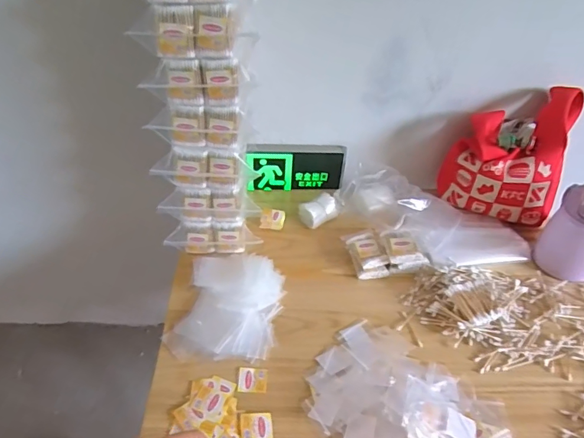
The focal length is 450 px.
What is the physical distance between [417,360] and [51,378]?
104.1 centimetres

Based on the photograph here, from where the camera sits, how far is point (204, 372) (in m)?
0.679

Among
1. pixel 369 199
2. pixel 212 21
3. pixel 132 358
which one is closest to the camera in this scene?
pixel 212 21

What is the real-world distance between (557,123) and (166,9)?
0.730 m

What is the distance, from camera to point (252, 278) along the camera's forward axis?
0.764 m

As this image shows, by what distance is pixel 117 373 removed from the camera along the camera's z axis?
124.6cm

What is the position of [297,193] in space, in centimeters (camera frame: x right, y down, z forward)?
(1.2, -6.2, 107.9)

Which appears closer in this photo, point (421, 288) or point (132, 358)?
point (421, 288)

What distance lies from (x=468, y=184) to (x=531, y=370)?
38.0cm

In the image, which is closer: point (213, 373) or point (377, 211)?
point (213, 373)

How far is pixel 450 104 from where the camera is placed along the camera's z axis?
0.947 meters

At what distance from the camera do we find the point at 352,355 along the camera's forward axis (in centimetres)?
69.8

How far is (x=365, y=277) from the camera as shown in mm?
820

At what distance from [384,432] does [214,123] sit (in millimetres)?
517

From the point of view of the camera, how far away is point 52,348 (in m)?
1.269

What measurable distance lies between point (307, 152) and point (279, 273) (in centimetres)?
30.7

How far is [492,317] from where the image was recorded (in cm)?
72.6

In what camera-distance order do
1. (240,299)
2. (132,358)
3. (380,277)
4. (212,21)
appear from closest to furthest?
(212,21)
(240,299)
(380,277)
(132,358)

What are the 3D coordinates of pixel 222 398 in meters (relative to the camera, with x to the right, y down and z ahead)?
(-0.101, 0.260, 0.646)

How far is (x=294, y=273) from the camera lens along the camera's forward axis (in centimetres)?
85.2

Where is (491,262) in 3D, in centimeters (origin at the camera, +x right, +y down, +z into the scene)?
(37.1, 8.2, 85.5)

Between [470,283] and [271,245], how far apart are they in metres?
0.368

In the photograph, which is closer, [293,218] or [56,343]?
[293,218]
